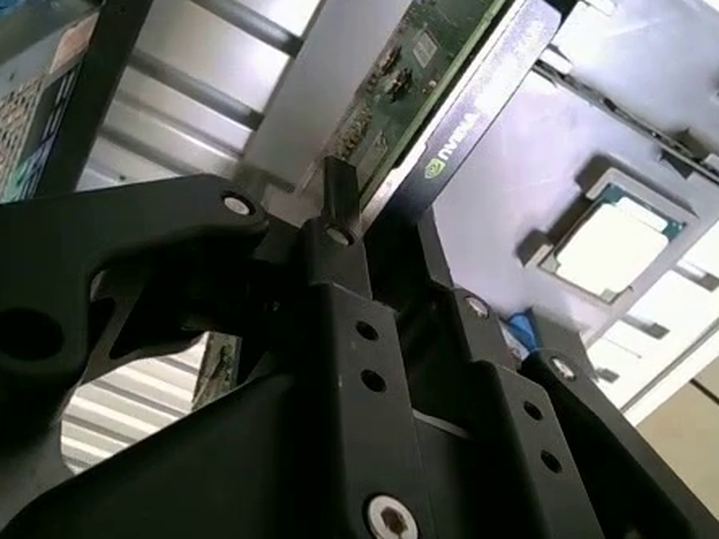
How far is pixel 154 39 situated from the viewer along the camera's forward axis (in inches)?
10.57

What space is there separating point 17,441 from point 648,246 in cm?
29.7

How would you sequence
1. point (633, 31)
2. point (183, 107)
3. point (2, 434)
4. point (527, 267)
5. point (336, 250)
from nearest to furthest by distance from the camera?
point (2, 434) → point (336, 250) → point (633, 31) → point (183, 107) → point (527, 267)

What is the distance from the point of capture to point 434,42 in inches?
5.31

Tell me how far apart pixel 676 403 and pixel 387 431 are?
5.950ft

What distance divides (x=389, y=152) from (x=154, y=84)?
185 millimetres

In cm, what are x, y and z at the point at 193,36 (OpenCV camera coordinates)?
(-7.1, -10.0, 26.8)

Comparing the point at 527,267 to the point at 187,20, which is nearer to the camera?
the point at 187,20

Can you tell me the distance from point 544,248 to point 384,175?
19.8cm

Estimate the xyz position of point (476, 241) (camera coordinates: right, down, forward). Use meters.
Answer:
(0.058, -0.014, 0.321)

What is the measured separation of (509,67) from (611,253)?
0.210 metres

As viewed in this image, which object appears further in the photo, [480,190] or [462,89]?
[480,190]

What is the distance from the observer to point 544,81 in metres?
0.274

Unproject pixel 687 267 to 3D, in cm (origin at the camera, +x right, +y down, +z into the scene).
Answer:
(17.2, -0.1, 33.9)

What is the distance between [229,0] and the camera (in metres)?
0.260

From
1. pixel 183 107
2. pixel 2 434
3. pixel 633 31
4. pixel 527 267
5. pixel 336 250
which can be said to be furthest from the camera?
pixel 527 267

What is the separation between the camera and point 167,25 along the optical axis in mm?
265

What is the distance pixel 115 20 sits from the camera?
24.5 centimetres

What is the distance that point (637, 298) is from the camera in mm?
342

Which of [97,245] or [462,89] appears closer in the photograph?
[97,245]

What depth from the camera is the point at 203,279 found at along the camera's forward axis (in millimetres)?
105

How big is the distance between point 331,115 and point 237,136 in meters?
0.046

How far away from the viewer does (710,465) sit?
5.919 feet
